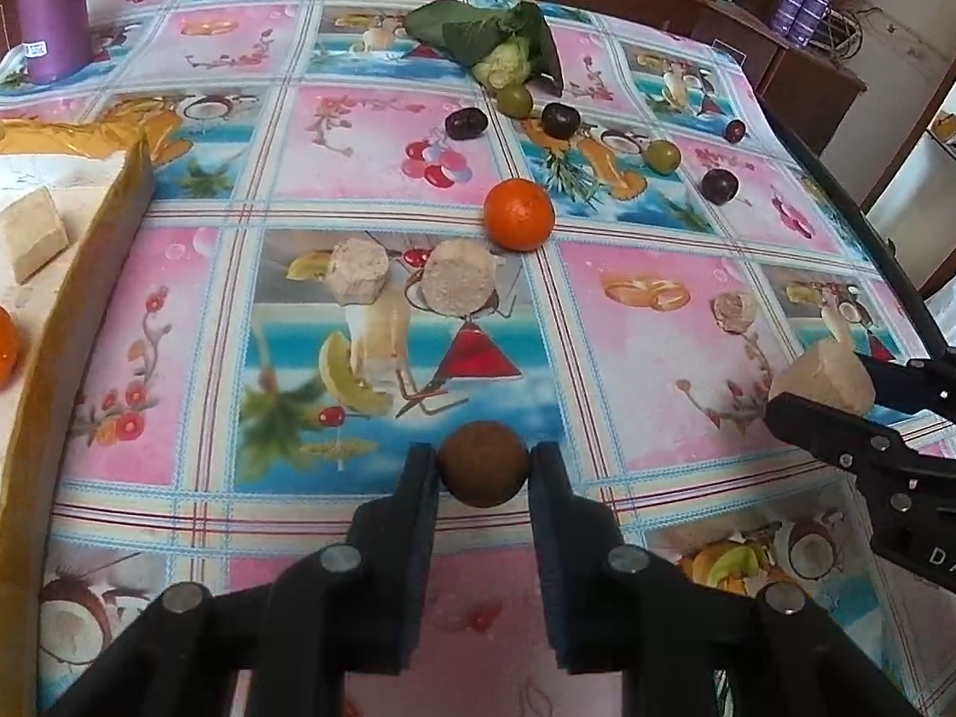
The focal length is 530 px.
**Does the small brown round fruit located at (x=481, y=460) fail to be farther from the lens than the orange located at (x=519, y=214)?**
yes

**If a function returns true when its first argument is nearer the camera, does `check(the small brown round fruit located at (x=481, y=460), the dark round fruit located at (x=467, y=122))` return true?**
yes

